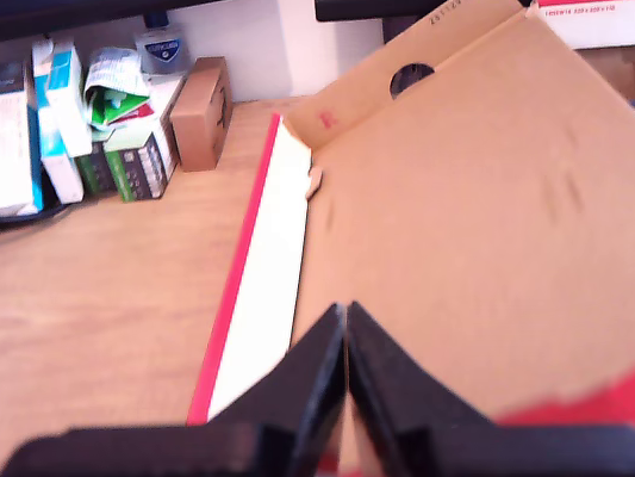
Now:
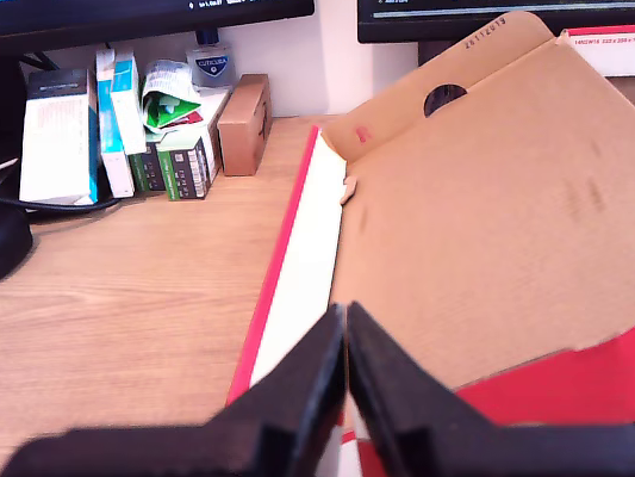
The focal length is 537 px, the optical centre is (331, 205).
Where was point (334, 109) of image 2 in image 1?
[298, 90]
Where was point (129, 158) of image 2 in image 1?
[75, 159]
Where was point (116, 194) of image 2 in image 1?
[63, 200]
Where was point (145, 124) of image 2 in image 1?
[90, 122]
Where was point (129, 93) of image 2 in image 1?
[66, 90]
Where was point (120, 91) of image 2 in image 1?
[57, 88]
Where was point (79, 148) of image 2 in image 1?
[18, 151]
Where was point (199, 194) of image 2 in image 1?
[155, 194]
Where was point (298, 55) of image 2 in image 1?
[256, 35]
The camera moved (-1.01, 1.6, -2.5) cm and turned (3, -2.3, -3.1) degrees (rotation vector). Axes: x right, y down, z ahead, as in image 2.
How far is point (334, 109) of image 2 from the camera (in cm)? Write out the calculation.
Match in image 1: (298, 90)
Lens distortion: small
Without the rotation = (298, 90) rotated by (-3, 2.3, 3.1) degrees = (325, 118)
Parallax in x = 325 - 334 = -9 px, too small to triangulate
Depth by eye ≈ 63.5 cm
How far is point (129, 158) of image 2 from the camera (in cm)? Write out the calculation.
Match in image 1: (75, 159)
Lens distortion: small
Without the rotation = (75, 159) rotated by (-3, 2.3, 3.1) degrees = (104, 175)
Parallax in x = 104 - 129 = -25 px
Pixels from centre = 104 - 331 = -227 px
Depth = (focal length × move right - pixels from centre × move ahead) / parallax = (537 × (-1.01) - (-227) × (-2.5)) / (-25) = (-542.37 - 567.5) / (-25) = -1109.87 / (-25) = 44.4 cm
